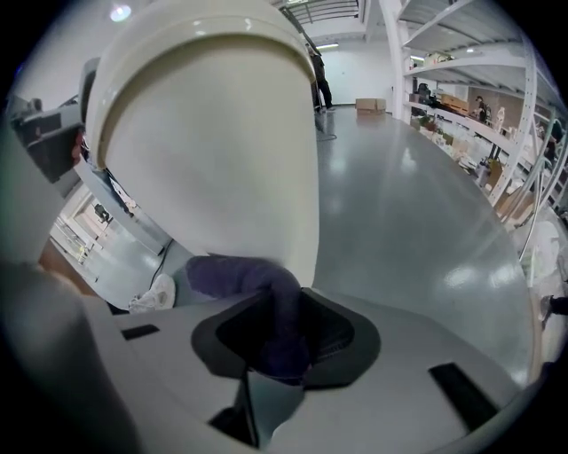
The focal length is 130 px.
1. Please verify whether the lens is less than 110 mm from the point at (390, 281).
no
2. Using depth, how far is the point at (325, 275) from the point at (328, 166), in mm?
615 mm
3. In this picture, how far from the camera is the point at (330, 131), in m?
1.232 m
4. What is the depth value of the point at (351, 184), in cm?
54.4 cm
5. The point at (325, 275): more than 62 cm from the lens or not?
no
